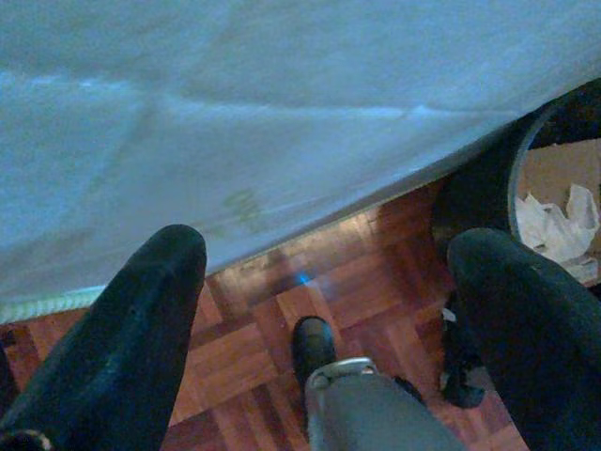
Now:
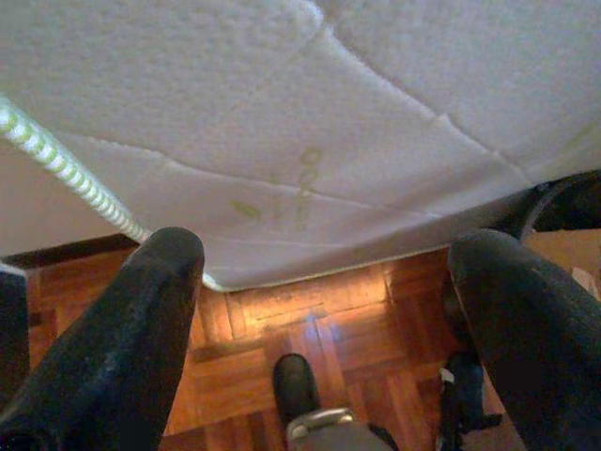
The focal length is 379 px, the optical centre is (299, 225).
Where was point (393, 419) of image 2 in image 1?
[398, 366]
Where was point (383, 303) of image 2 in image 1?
[371, 252]
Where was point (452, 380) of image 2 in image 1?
[453, 319]
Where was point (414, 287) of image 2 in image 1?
[402, 231]
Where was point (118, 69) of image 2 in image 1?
out of view
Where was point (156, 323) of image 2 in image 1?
on the gripper
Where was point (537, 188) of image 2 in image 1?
[530, 114]
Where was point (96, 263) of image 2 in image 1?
hidden
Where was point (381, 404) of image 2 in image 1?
[384, 354]
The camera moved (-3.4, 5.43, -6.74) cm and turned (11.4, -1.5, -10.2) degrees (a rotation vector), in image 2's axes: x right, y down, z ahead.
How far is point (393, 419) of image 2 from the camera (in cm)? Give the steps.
In image 1: (398, 366)
Lens distortion: small
Without the rotation = (398, 366) rotated by (-11.4, 1.5, 10.2) degrees = (383, 480)
Shift in y = 480 − 419 = 61 px
Pixels from centre = 480 − 225 = 255 px
Depth = (focal length × move down − pixels from centre × move ahead) / shift = (379 × 5.43 − 255 × (-6.74)) / 61 = (2057.97 − (-1718.7)) / 61 = 3776.67 / 61 = 61.9 cm
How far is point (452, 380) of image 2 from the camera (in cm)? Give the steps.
In image 1: (453, 319)
Lens distortion: small
Without the rotation = (453, 319) rotated by (-11.4, 1.5, 10.2) degrees = (450, 436)
Shift in y = 436 − 380 = 56 px
Pixels from centre = 436 − 225 = 211 px
Depth = (focal length × move down − pixels from centre × move ahead) / shift = (379 × 5.43 − 211 × (-6.74)) / 56 = (2057.97 − (-1422.14)) / 56 = 3480.11 / 56 = 62.1 cm
